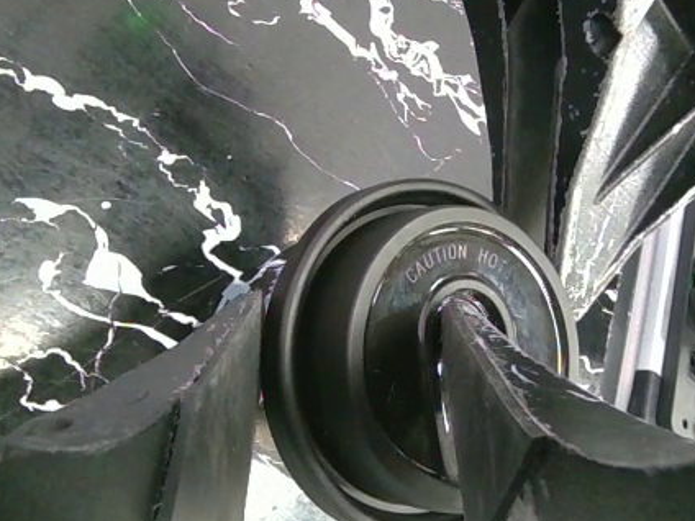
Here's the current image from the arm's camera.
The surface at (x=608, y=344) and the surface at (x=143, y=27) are 295mm apart.
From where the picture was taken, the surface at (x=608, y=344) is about 366mm away.
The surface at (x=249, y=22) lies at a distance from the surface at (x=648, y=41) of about 162mm.
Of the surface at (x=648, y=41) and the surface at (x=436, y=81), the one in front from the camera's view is the surface at (x=648, y=41).
